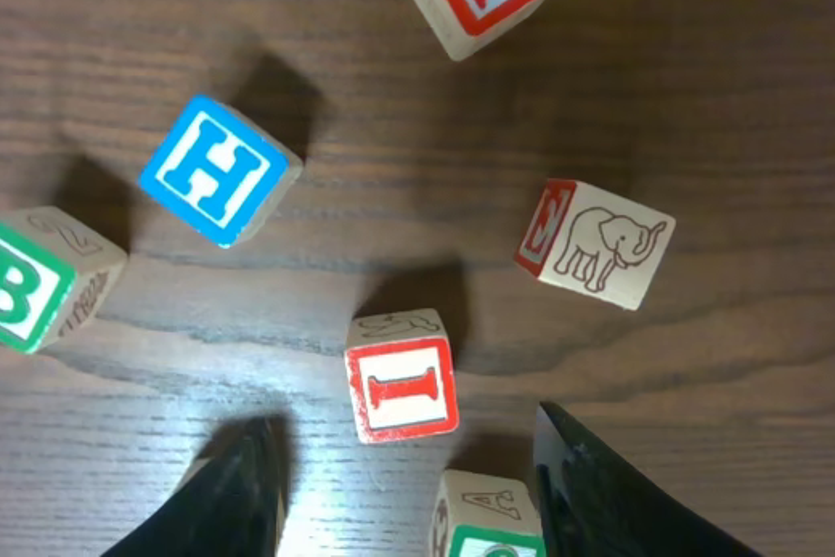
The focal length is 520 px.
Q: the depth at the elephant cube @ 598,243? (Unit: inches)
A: About 5.6 inches.
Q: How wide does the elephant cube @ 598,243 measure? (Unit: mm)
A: Around 38 millimetres across.
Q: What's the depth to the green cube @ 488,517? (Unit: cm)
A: That's 16.3 centimetres.
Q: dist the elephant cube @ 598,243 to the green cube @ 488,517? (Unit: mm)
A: It comes to 92 millimetres.
